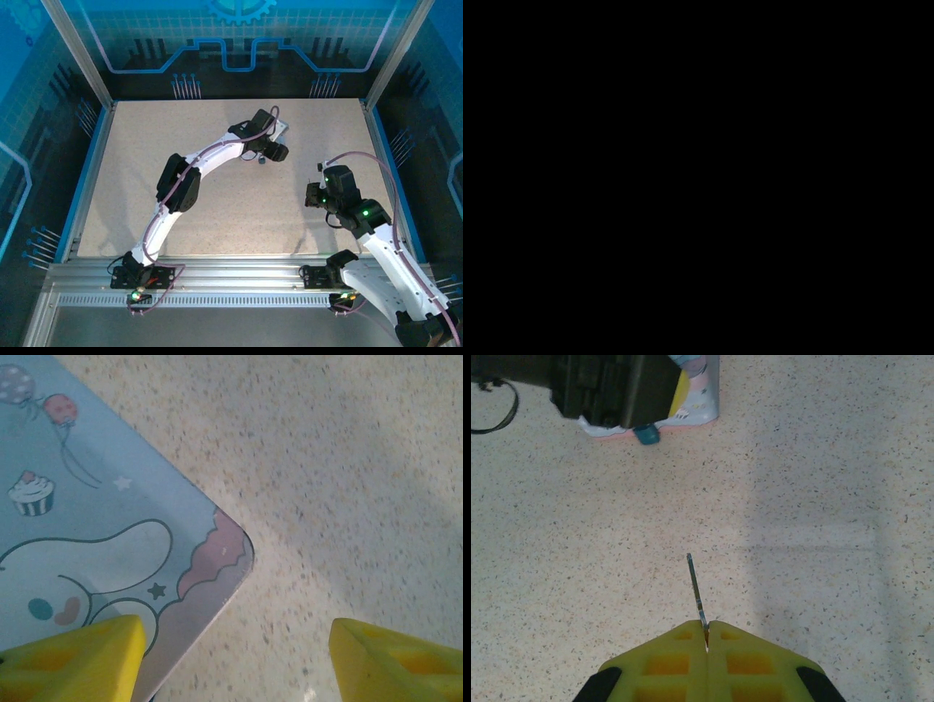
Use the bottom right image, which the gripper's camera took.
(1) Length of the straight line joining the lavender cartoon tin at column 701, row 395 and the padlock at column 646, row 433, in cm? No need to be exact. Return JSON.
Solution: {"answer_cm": 8}
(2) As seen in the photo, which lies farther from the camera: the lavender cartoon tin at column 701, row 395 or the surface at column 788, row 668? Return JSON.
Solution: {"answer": "lavender cartoon tin at column 701, row 395"}
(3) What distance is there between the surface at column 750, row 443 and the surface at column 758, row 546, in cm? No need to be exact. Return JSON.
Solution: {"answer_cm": 12}
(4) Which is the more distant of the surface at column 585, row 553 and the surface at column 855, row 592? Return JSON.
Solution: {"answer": "surface at column 585, row 553"}
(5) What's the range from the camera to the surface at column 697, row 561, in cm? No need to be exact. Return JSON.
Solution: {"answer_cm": 29}
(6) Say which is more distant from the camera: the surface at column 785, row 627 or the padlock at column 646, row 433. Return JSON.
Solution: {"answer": "padlock at column 646, row 433"}
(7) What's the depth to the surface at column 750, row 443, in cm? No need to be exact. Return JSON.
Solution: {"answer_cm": 31}
